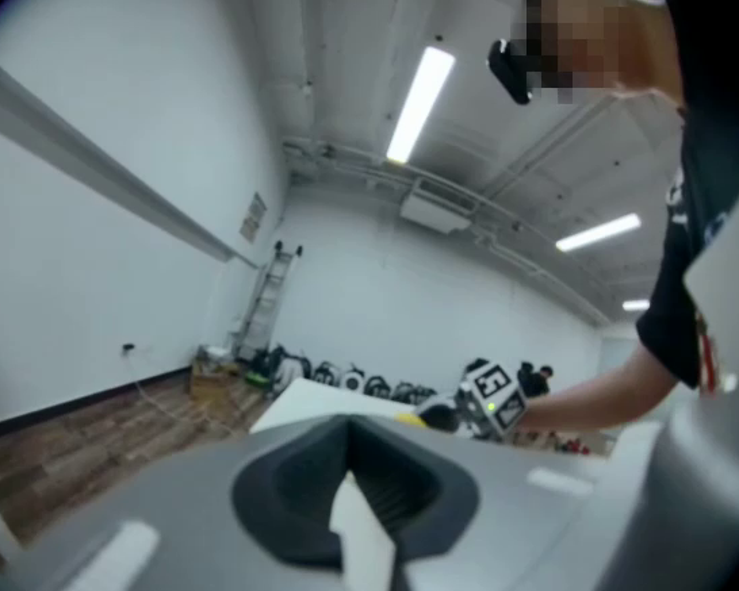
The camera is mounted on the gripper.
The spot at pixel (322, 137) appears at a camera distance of 237 cm.
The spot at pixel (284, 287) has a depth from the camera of 280 cm.
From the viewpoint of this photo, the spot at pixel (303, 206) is 309 cm away.
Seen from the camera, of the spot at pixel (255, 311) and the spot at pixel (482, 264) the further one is the spot at pixel (482, 264).
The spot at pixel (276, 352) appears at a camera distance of 250 cm.
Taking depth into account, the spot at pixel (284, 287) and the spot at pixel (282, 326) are 58 cm apart.
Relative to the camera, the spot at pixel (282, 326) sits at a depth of 277 cm.
